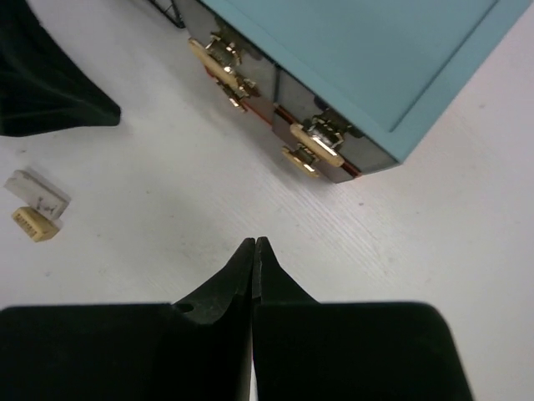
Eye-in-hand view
The estimate for the length of the small white speckled block located at (22, 185) is 5.7 centimetres.
The camera is separated from the small teal drawer box located at (351, 78) by 17.3 centimetres.
The physical width of the small white speckled block located at (22, 185) comes out to 2.2 centimetres.
